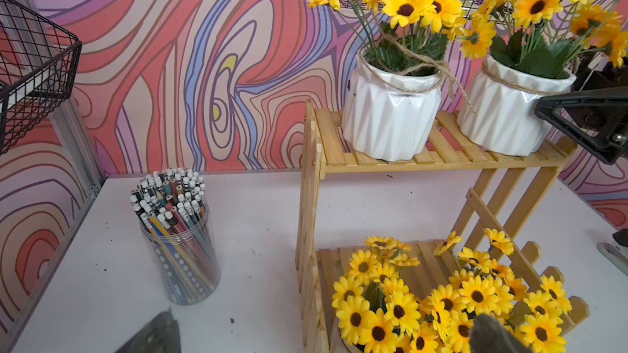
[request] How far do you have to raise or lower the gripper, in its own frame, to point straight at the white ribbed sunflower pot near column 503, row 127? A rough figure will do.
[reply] down by 0.02m
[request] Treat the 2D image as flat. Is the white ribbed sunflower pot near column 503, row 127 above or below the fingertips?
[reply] above
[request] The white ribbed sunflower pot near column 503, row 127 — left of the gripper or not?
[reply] no
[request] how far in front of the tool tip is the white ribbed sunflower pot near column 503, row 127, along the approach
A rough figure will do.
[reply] 0.23m
